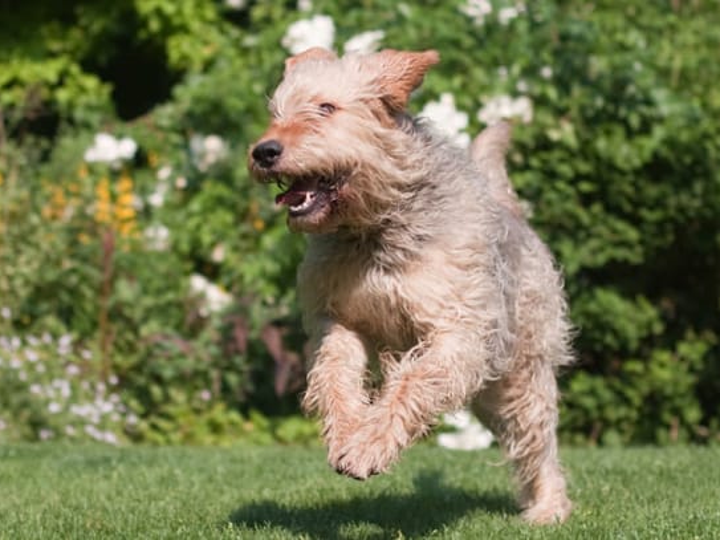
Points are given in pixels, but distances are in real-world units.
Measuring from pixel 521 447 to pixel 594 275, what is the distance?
12.2 feet

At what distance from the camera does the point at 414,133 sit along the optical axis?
435 centimetres

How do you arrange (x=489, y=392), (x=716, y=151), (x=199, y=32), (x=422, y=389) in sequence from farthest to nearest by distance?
(x=199, y=32) → (x=716, y=151) → (x=489, y=392) → (x=422, y=389)

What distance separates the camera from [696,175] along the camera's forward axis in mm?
8273

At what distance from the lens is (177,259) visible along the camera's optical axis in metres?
8.74

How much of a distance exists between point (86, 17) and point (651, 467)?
25.0 feet

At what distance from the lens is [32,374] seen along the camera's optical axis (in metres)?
7.90

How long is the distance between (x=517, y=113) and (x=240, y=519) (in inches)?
155

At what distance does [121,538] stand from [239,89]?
15.9 ft

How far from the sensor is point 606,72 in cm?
803

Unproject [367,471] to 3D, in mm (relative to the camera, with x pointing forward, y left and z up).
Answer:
(3641, -22, -549)

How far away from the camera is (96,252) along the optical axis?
28.5 ft

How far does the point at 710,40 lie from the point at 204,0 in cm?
470

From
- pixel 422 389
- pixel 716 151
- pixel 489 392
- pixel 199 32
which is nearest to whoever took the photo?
pixel 422 389

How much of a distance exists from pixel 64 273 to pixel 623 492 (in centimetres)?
447

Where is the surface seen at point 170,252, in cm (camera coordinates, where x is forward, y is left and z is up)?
(884, 126, 11)

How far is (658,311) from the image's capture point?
8573mm

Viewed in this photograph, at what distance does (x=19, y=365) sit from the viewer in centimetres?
787

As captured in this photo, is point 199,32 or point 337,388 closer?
point 337,388

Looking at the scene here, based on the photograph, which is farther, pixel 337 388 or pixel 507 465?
pixel 507 465

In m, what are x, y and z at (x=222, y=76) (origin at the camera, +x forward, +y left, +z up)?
(8.91, 0.92, 1.29)

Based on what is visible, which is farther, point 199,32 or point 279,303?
point 199,32

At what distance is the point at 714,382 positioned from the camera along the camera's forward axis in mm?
8843
